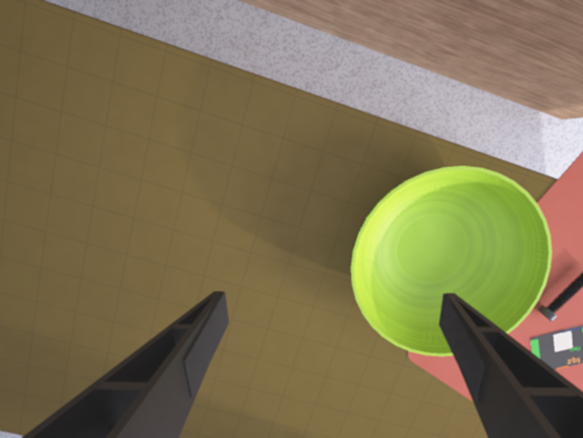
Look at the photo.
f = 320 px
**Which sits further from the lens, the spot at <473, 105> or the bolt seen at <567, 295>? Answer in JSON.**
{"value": "spot at <473, 105>"}

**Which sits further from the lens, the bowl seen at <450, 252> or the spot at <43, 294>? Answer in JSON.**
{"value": "spot at <43, 294>"}

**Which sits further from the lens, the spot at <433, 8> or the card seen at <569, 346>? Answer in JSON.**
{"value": "spot at <433, 8>"}

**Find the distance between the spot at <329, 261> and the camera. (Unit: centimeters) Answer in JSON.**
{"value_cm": 35.6}

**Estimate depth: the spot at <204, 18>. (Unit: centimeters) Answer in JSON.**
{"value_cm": 116.8}

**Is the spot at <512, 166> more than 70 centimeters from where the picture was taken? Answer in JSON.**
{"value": false}

